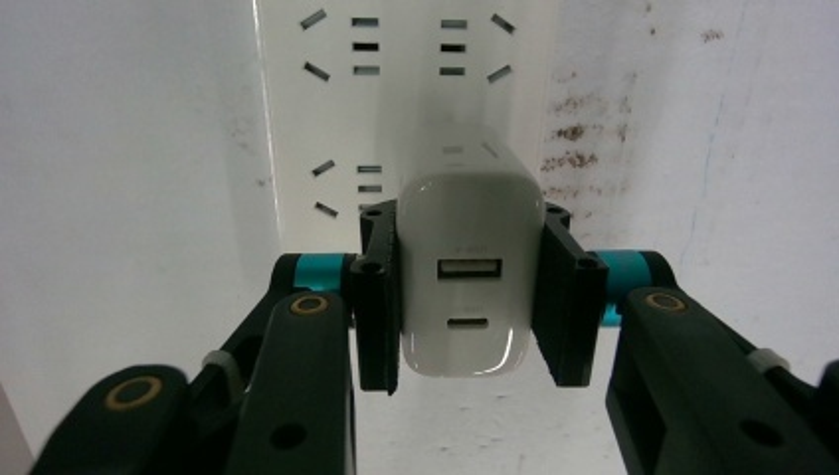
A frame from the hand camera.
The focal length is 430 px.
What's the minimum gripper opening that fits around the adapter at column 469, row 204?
3.0 cm
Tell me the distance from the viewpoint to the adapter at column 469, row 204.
8.9 cm
